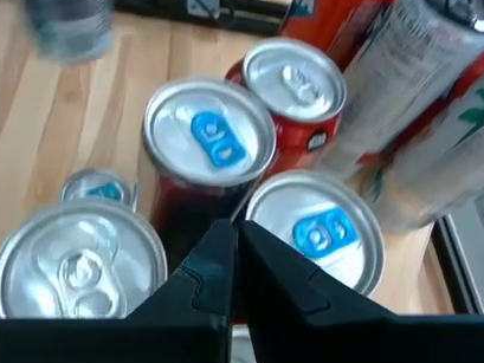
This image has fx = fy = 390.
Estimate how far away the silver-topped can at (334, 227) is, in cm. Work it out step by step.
Real size ≈ 5.0 cm
Endpoints: (265, 182), (383, 260)
Size in the image = √((383 - 265)² + (260 - 182)²) = 141 px
Depth = focal length · real size / size in the image = 390 · 5.0 / 141 = 13.8 cm
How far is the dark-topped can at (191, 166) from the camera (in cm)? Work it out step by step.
Real size ≈ 4.6 cm
Endpoints: (142, 129), (239, 203)
Size in the image = √((239 - 142)² + (203 - 129)²) = 122 px
Depth = focal length · real size / size in the image = 390 · 4.6 / 122 = 14.7 cm
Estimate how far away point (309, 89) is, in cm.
19.2
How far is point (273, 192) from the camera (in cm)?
14.2
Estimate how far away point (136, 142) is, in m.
0.473
